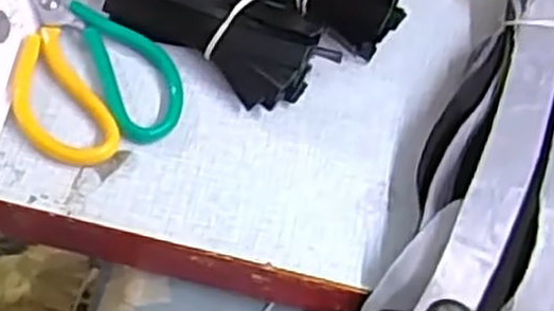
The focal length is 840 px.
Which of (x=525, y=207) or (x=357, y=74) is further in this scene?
(x=357, y=74)

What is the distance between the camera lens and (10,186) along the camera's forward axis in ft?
1.568

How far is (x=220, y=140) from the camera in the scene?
1.715 feet

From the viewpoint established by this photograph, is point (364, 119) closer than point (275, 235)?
No

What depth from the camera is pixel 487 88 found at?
1.765 ft

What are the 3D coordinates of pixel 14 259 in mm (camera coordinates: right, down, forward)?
(-315, 127, 988)

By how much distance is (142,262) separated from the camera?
51.0 centimetres

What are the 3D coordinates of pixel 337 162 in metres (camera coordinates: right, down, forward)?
(0.036, 0.004, 0.529)

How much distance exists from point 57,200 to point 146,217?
0.174 feet

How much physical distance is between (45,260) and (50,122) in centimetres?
49.1

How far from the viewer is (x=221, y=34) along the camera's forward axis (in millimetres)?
530

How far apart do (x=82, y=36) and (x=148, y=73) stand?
53mm

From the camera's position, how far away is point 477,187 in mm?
484

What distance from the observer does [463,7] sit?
2.033ft

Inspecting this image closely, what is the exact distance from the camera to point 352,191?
51.9 centimetres

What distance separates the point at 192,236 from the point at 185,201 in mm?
24

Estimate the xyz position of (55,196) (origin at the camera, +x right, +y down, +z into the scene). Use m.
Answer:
(-0.129, 0.024, 0.481)

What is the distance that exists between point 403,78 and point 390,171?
77 millimetres

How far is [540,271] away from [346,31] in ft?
0.626

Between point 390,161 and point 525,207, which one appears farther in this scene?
point 390,161

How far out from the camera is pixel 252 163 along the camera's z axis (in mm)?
517
